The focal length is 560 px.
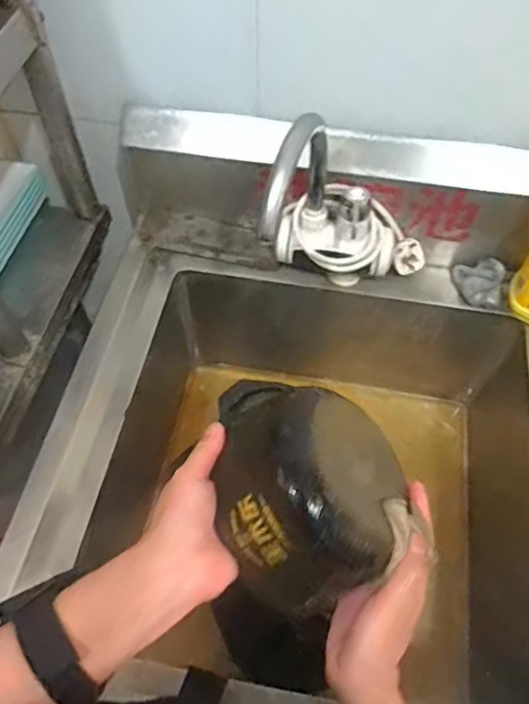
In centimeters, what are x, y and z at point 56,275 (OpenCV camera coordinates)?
(-30.3, -11.1, 81.5)

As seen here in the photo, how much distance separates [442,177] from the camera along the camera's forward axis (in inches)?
28.43

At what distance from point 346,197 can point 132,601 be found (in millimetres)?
543

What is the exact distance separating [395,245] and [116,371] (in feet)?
1.372

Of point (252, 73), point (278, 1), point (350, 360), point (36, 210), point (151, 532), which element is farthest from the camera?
point (350, 360)

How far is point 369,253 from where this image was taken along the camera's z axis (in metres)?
0.741

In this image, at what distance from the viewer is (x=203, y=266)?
0.838 meters

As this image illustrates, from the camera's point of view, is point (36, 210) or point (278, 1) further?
point (36, 210)

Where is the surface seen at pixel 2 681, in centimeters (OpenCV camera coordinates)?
(-14.4, 18.1, 30.8)

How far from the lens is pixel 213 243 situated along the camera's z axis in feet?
2.690

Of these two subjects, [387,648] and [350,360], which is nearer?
[387,648]

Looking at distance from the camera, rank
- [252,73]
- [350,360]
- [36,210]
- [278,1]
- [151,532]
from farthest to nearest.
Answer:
[350,360] → [36,210] → [252,73] → [278,1] → [151,532]

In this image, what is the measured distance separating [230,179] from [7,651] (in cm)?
71.2

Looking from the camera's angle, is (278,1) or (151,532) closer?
(151,532)

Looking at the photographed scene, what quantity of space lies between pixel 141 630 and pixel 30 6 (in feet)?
2.068

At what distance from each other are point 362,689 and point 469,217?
0.592 m

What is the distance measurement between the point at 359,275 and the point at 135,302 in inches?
12.96

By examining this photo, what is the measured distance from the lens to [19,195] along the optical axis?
816 mm

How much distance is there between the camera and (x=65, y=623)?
1.082 feet

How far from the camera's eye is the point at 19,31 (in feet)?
1.960

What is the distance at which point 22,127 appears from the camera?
2.723 ft

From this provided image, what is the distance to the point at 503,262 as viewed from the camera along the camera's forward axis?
807 mm

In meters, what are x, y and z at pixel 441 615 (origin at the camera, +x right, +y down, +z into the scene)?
(0.256, 0.381, 0.809)
